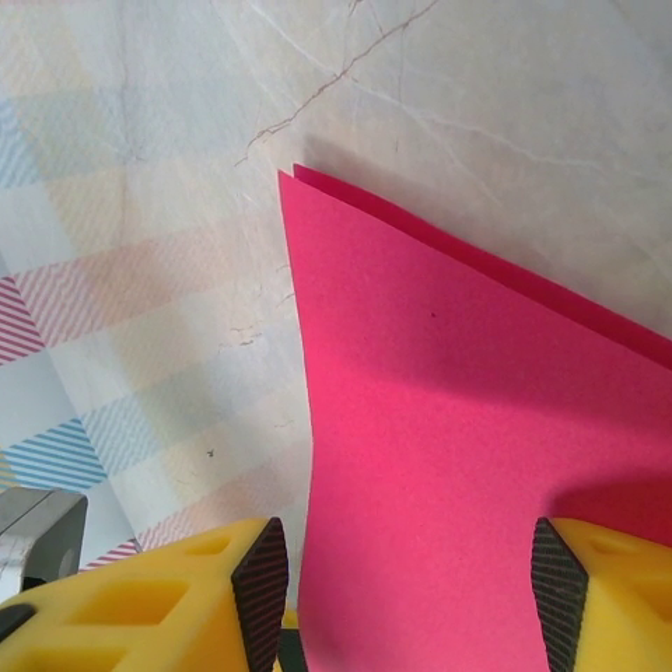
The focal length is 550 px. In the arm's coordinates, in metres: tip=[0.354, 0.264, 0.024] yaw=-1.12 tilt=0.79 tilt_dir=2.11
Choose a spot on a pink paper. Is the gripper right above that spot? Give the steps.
Pink paper: at (475, 413)
Where the gripper would land: (470, 495)
Error right in the picture ≈ 0.001 m
Error up in the picture ≈ 0.020 m
Picture right, in the arm's axes = (cos(yaw), sin(yaw)) = (cos(-1.12), sin(-1.12)) = (0.436, -0.900)
Picture up, in the arm's axes = (-sin(yaw), cos(yaw)) = (0.900, 0.436)
Move = error right × picture right + error up × picture up = 0.001 × (0.436, -0.900) + 0.020 × (0.900, 0.436) = (0.018, 0.008) m
Target = tip + move = (0.354, 0.264) + (0.018, 0.008) = (0.372, 0.272) m
Distance to move = √(0.018² + 0.008²) = 0.01970 m
Lined up (within 0.02 m)? 0.01970 < 0.02, so yes
